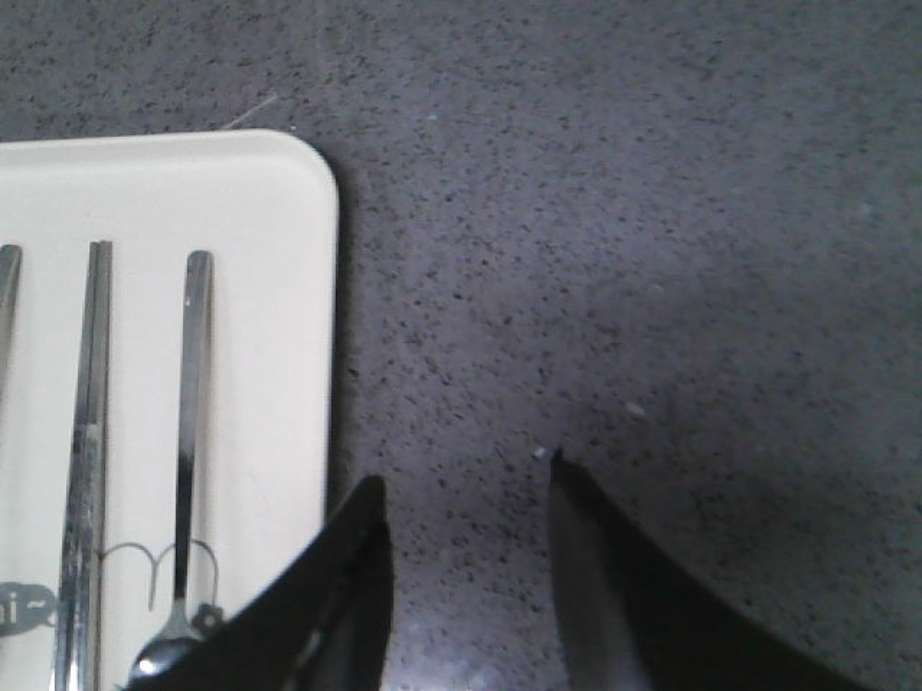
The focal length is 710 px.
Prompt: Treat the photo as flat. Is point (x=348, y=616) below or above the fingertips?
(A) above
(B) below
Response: (B) below

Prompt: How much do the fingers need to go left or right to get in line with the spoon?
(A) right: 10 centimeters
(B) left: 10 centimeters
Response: (B) left: 10 centimeters

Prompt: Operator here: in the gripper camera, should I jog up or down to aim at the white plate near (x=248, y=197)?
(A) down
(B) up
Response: (B) up

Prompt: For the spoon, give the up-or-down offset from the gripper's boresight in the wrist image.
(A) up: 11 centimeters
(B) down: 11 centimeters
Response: (B) down: 11 centimeters

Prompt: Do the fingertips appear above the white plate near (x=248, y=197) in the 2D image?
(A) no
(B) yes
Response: (A) no

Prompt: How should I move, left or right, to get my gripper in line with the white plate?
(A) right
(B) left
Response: (B) left

